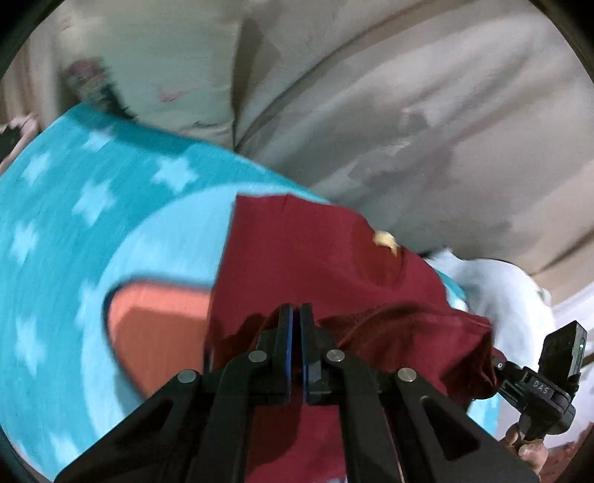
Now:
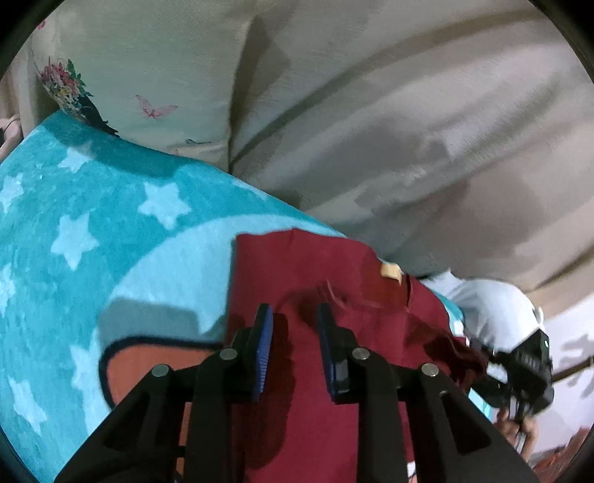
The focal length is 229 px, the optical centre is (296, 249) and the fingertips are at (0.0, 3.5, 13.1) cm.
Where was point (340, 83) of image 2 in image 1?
[325, 68]
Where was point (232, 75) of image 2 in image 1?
[229, 65]
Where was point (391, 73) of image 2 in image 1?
[367, 56]
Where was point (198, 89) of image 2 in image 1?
[202, 77]
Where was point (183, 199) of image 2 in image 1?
[191, 170]
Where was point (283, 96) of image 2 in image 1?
[276, 82]
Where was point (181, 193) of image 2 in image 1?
[190, 165]
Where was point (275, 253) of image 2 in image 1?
[269, 213]
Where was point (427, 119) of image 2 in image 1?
[405, 93]
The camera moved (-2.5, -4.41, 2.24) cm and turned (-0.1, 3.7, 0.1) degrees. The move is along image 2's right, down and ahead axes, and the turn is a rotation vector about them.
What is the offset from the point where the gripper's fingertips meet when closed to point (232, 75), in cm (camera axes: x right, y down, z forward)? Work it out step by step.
Match in image 1: (229, 65)
Lens distortion: too large to triangulate
Depth by eye ≈ 13.9 cm
Right of the camera ≈ -5.1 cm
Down from the camera ≈ -13.9 cm
Offset = (right, down, depth) − fingertips = (-5.1, -13.9, 13.9) − (0.0, 3.5, 13.1) = (-5.1, -17.4, 0.8) cm
Between the fingers? no
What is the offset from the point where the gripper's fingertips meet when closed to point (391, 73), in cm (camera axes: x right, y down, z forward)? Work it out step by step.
Match in image 1: (367, 56)
Lens distortion: too large to triangulate
Depth by eye ≈ 15.6 cm
Right of the camera ≈ 9.1 cm
Down from the camera ≈ -16.9 cm
Offset = (right, down, depth) − fingertips = (9.1, -16.9, 15.6) − (0.0, 3.5, 13.1) = (9.1, -20.4, 2.5) cm
Between the fingers? no
